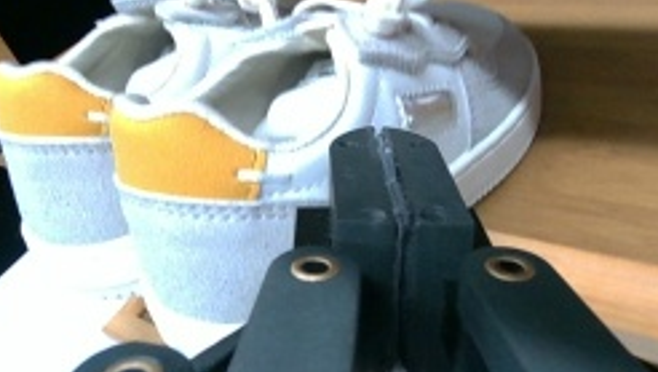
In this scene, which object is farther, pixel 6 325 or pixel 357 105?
pixel 6 325

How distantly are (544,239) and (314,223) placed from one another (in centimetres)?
10.1

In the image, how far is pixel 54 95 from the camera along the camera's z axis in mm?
148

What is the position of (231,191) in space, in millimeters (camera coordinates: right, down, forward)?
(-17, 1, 104)

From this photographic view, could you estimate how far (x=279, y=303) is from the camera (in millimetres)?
63

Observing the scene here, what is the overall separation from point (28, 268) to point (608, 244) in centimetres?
50.0

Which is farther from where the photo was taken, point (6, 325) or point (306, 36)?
point (6, 325)

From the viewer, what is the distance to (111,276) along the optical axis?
0.515ft

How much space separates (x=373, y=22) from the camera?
131 millimetres

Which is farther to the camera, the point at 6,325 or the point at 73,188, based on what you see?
the point at 6,325

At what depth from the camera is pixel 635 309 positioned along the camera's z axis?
139 millimetres

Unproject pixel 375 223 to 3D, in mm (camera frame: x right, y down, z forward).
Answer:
(6, 5, 75)

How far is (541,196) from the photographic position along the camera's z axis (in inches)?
6.96

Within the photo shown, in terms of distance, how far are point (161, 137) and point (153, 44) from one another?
87 millimetres

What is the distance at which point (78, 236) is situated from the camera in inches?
6.24

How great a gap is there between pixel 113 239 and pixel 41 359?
33.1cm

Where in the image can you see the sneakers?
(271, 111)

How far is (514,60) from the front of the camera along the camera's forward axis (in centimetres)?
17.0
